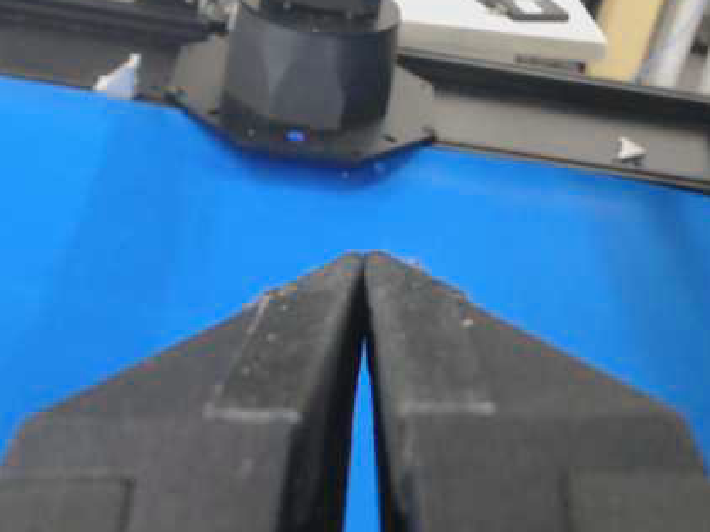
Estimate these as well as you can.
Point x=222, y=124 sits 76 cm from the camera.
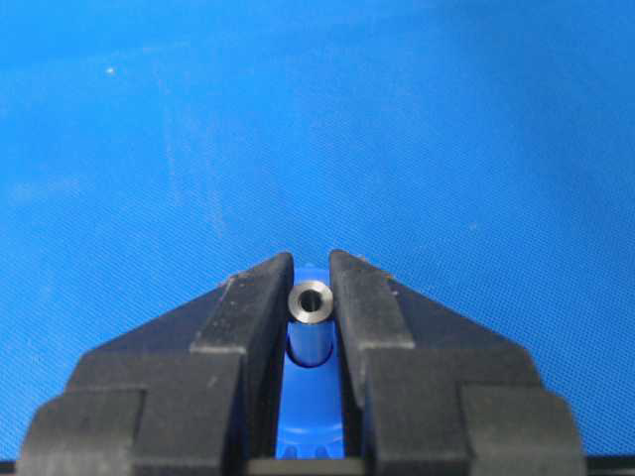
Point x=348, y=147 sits 26 cm from the camera.
